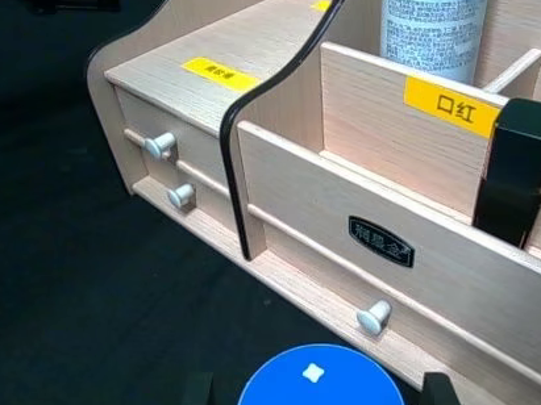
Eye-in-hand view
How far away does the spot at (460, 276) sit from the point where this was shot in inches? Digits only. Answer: 6.8
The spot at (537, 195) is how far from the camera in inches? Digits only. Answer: 6.2
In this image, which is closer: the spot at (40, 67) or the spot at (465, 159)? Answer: spot at (465, 159)
